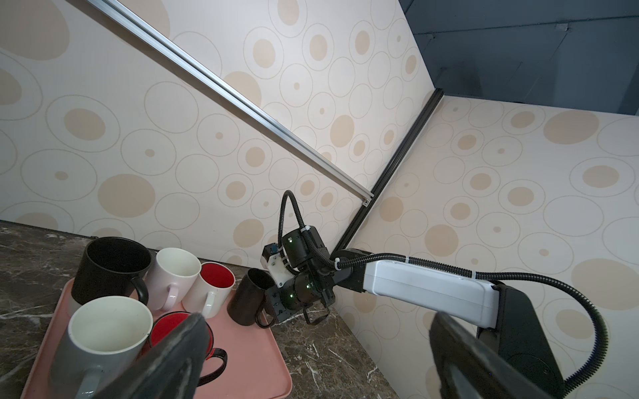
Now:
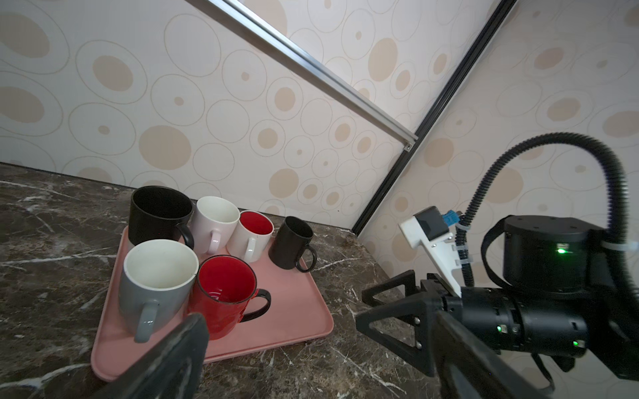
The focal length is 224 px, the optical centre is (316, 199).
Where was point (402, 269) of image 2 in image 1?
[363, 321]
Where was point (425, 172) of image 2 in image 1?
[380, 226]
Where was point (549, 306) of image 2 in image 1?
hidden
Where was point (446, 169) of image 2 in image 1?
[398, 224]
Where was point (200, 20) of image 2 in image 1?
[182, 88]
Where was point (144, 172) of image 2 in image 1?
[98, 219]
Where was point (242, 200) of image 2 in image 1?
[204, 250]
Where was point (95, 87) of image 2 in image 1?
[62, 136]
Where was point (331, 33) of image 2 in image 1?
[299, 107]
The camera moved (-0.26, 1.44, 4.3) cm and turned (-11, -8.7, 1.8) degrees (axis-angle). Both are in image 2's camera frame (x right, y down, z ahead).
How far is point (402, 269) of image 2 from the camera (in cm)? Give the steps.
Match in image 1: (363, 321)
Lens distortion: small, but non-square pixels can throw off triangulation
Depth by eye ≈ 84.7 cm
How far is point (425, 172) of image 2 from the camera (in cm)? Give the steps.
Match in image 1: (380, 226)
Lens distortion: small
Without the rotation = (380, 226) rotated by (11, 8.7, -1.8) degrees = (419, 180)
Parallax in y = 180 - 172 = 8 px, too small to triangulate
Depth by eye ≈ 84.6 cm
